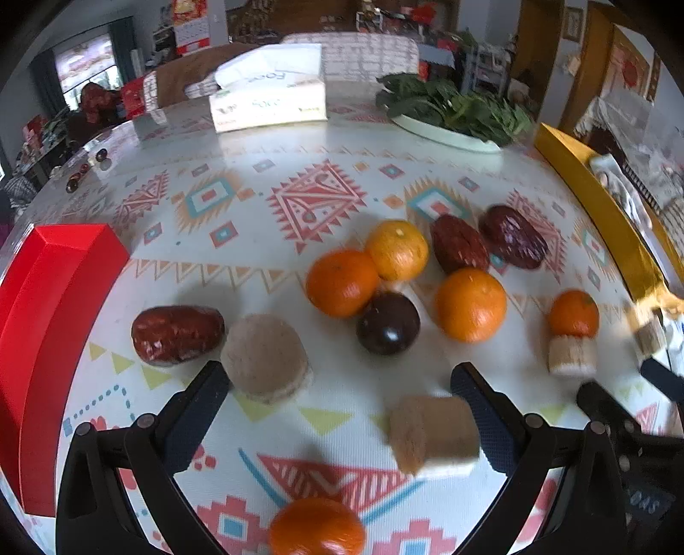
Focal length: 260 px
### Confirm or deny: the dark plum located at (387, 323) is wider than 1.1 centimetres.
Yes.

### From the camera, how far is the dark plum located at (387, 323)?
10.4 centimetres.

